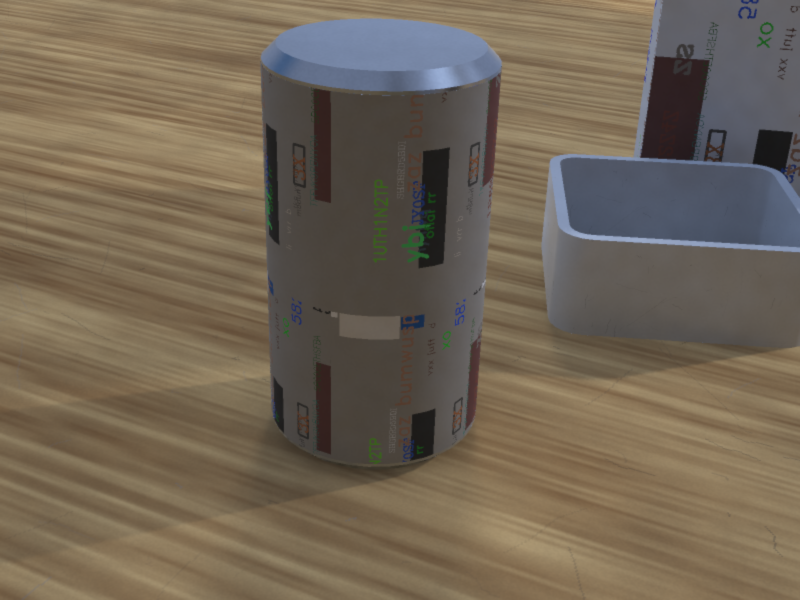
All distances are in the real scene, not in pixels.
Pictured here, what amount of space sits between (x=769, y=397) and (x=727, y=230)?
4.88 inches

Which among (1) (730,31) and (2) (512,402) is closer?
(2) (512,402)

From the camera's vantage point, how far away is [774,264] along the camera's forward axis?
37.6 centimetres

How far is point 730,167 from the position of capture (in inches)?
17.79

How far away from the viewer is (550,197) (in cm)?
43.3

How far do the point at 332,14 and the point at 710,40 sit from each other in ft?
1.56

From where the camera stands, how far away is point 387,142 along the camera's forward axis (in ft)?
0.87

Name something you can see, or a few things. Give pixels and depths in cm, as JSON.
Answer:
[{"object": "tray", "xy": [672, 271], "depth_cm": 38.1}]

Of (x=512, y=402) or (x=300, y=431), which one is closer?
(x=300, y=431)

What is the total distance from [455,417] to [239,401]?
77mm

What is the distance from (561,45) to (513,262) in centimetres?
39.4

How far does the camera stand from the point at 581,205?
18.32 inches

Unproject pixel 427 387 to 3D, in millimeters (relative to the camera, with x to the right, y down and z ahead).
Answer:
(8, 25, 304)

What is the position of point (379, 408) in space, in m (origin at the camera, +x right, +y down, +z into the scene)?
(-0.006, 0.031, 0.303)

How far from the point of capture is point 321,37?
290 mm

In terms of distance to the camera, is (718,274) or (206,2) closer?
(718,274)

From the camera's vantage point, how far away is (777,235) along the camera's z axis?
0.43 meters

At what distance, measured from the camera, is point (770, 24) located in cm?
43.9
